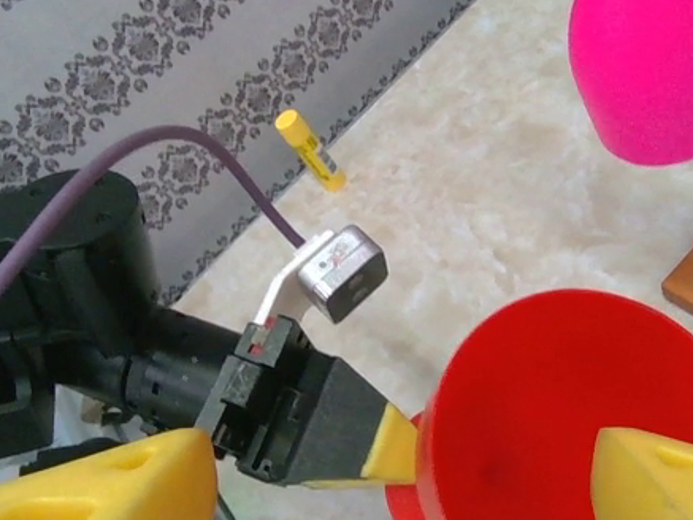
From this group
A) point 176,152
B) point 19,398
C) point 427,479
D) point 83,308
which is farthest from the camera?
point 176,152

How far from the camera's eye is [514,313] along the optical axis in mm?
170

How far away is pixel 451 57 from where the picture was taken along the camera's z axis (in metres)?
0.724

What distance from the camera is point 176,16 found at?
0.647m

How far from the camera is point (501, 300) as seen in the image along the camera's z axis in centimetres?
51.0

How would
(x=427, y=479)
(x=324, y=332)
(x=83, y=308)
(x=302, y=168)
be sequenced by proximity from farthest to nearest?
(x=302, y=168), (x=324, y=332), (x=83, y=308), (x=427, y=479)

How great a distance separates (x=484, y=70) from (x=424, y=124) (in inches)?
3.67

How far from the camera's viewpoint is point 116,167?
26.92 inches

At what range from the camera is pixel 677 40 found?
257 millimetres

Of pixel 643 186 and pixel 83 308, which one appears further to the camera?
pixel 643 186

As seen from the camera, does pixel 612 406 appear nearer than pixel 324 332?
Yes

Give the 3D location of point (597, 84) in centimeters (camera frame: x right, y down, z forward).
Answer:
(12.2, -8.5, 29.0)

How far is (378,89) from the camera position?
2.730ft

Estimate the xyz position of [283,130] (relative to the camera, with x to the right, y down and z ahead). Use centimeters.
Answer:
(-6.2, -13.0, 62.6)

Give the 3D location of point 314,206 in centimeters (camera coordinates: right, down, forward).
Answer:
(-3.4, -5.9, 69.3)

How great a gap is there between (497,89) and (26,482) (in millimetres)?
646

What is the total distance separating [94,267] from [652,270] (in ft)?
1.268

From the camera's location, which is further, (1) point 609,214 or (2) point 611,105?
(1) point 609,214

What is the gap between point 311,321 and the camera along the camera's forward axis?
60.2 centimetres

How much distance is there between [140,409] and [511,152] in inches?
16.51

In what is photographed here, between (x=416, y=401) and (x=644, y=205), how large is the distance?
0.806 ft

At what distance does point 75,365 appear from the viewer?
0.321 metres

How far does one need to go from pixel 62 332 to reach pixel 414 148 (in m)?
0.447
